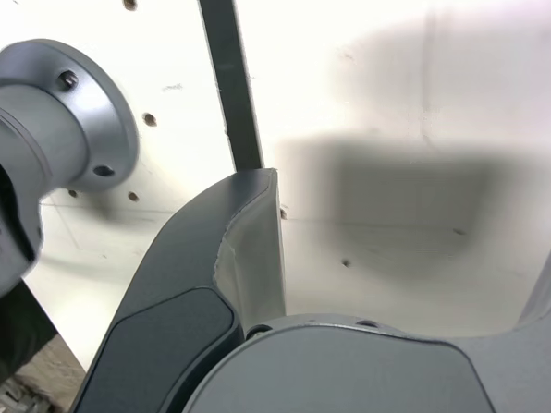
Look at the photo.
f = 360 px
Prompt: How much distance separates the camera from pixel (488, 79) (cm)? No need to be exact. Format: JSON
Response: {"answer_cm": 17}

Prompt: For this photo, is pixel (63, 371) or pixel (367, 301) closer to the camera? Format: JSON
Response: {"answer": "pixel (367, 301)"}

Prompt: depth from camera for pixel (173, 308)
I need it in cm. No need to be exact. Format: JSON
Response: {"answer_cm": 7}

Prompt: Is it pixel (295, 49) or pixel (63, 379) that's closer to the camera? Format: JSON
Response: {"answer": "pixel (295, 49)"}

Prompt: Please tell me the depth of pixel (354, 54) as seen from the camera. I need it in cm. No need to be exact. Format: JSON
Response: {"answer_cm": 18}

